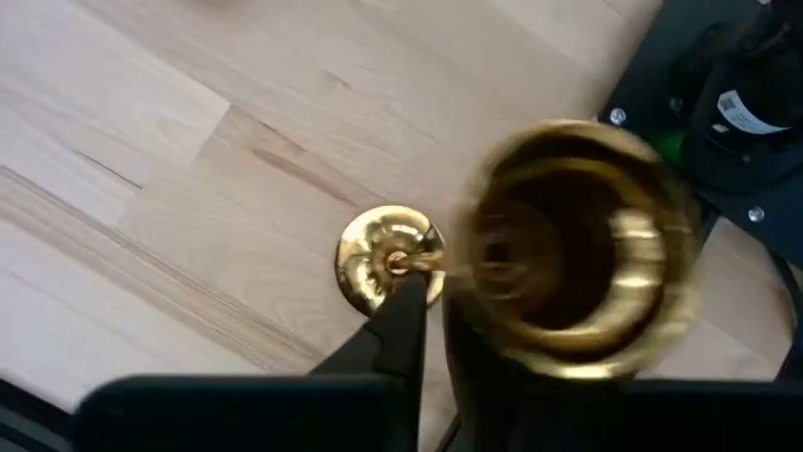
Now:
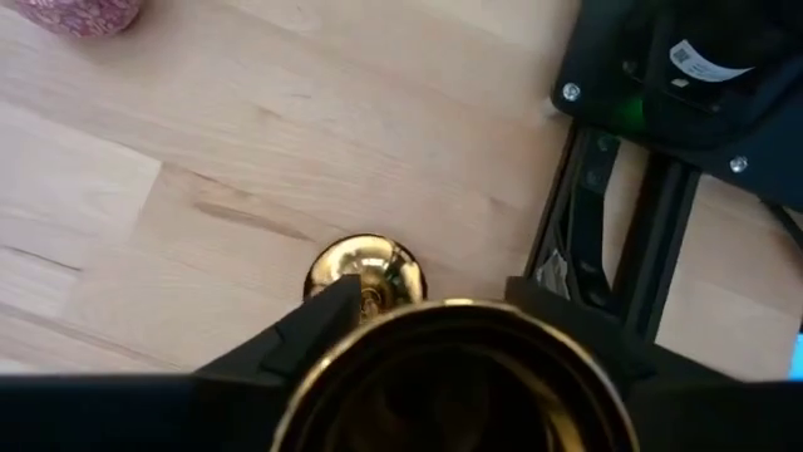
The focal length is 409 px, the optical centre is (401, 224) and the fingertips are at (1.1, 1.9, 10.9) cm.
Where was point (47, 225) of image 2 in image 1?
[118, 141]
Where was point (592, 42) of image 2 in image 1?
[647, 75]
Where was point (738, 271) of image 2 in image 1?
[732, 312]
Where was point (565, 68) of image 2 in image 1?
[616, 93]
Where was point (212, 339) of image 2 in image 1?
[247, 275]
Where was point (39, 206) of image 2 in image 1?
[114, 122]
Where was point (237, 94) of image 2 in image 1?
[310, 56]
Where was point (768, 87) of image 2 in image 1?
[797, 149]
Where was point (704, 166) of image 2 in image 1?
[723, 209]
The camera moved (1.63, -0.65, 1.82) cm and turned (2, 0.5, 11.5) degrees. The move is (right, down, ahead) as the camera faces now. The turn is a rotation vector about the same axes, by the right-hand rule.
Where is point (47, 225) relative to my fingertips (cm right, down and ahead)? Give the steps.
In image 1: (118, 141)
Lens distortion: small
Corrected for the turn = (118, 141) rotated by (-2, -0.5, -11.5) degrees = (104, 214)
Disparity in x = 104 − 47 = 57 px
Pixels from centre = 104 − 401 = -297 px
Depth = (focal length × move right − pixels from centre × move ahead) ÷ disparity = (409 × 1.63 − (-297) × 1.82) ÷ 57 = (666.67 − (-540.54)) ÷ 57 = 1207.21 ÷ 57 = 21.2 cm
Right of the camera ≈ -18.6 cm
Down from the camera ≈ 0.0 cm
Offset = (right, down, depth) − fingertips = (-18.6, 0.0, 21.2) − (1.1, 1.9, 10.9) = (-19.7, -1.9, 10.3) cm
Between the fingers? no
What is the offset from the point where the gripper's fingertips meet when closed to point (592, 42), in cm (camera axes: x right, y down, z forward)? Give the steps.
In image 1: (647, 75)
Lens distortion: small
Corrected for the turn = (647, 75) rotated by (-2, -0.5, -11.5) degrees = (606, 47)
Disparity in x = 606 − 592 = 14 px
Pixels from centre = 606 − 401 = 205 px
Depth = (focal length × move right − pixels from centre × move ahead) ÷ disparity = (409 × 1.63 − 205 × 1.82) ÷ 14 = (666.67 − 373.1) ÷ 14 = 293.57 ÷ 14 = 21.0 cm
Right of the camera ≈ 10.0 cm
Down from the camera ≈ -9.5 cm
Offset = (right, down, depth) − fingertips = (10.0, -9.5, 21.0) − (1.1, 1.9, 10.9) = (8.9, -11.4, 10.1) cm
Between the fingers? no
